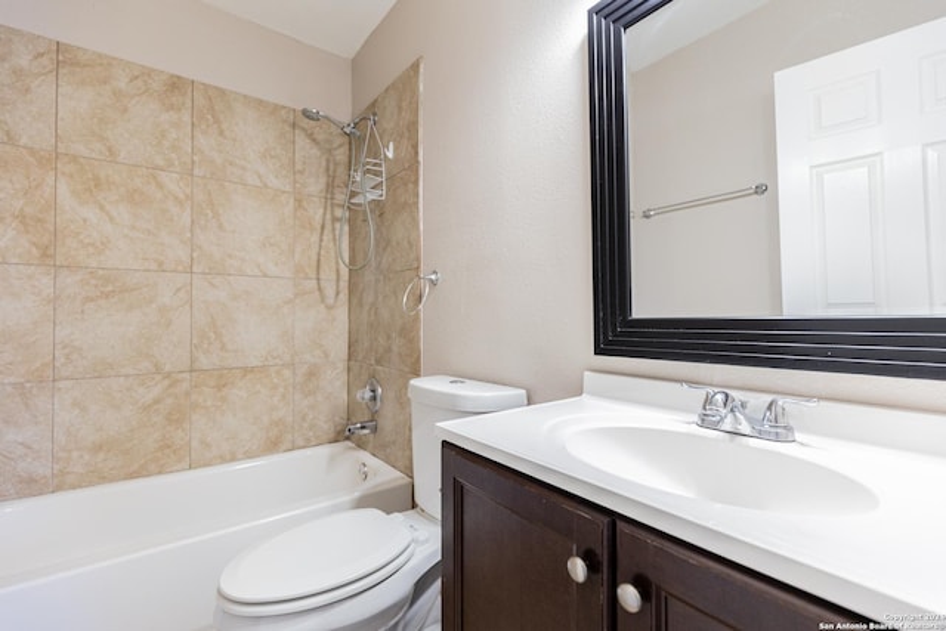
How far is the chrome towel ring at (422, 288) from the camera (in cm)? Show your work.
Edges: (433, 269), (404, 312)
Real size ≈ 20.4 cm
Size in pixels = √((433 − 404)² + (312 − 269)²) = 52 px
Focal length ≈ 430 px
Distance from the camera = focal length × real size / size in pixels = 430 × 20.4 / 52 = 168.7 cm
